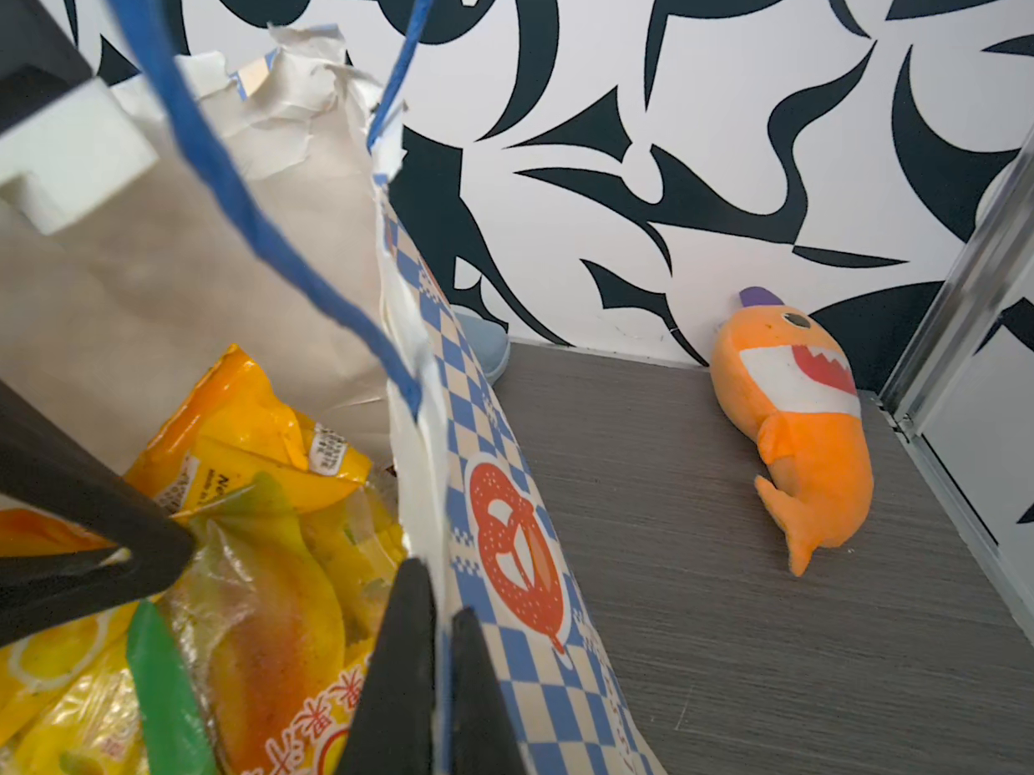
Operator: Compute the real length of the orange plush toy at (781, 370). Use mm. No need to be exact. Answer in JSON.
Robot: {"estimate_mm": 239}
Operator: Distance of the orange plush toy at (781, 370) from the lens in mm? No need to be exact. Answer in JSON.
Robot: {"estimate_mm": 455}
